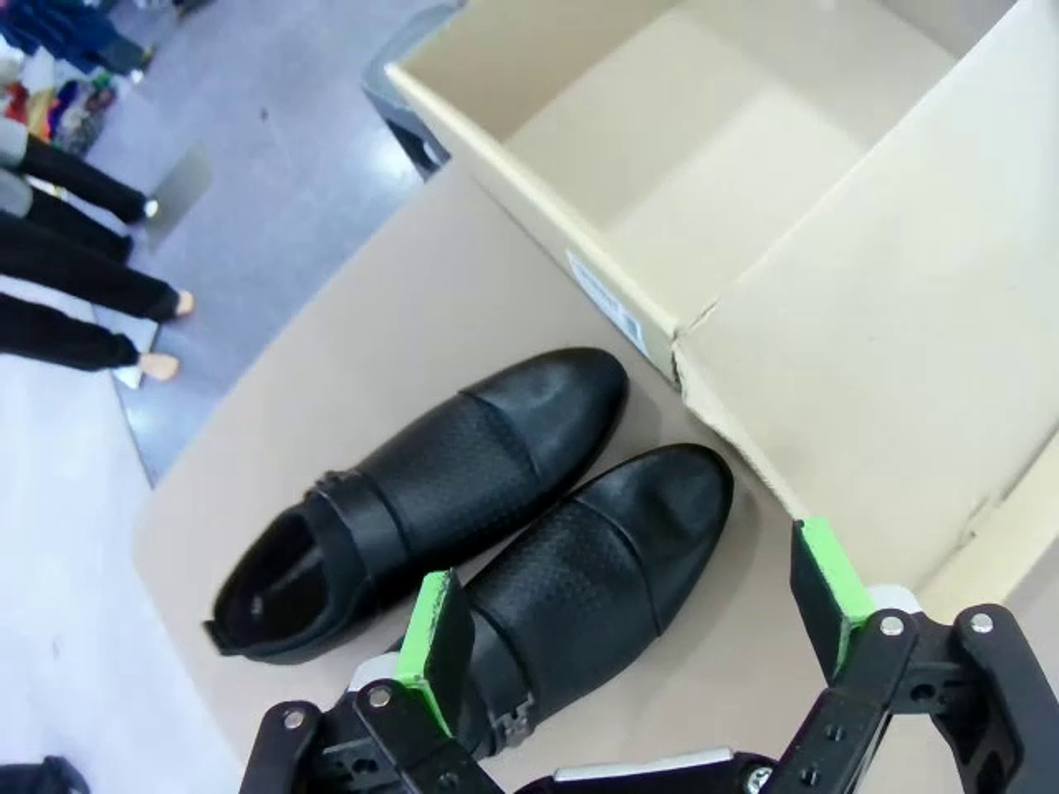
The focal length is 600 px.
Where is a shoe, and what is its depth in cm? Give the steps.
Position in the image: (490, 459)
Opposite edges: (381, 447), (454, 563)
Span in pixels = sqrt((454 - 381)**2 + (563 - 447)**2) = 137 px
Physical span ~ 7.3 cm
Depth = focal length * physical span / span in pixels = 600 * 7.3 / 137 = 32.0 cm
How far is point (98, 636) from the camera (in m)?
1.643
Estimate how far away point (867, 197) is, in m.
0.200
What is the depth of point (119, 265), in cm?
149.0
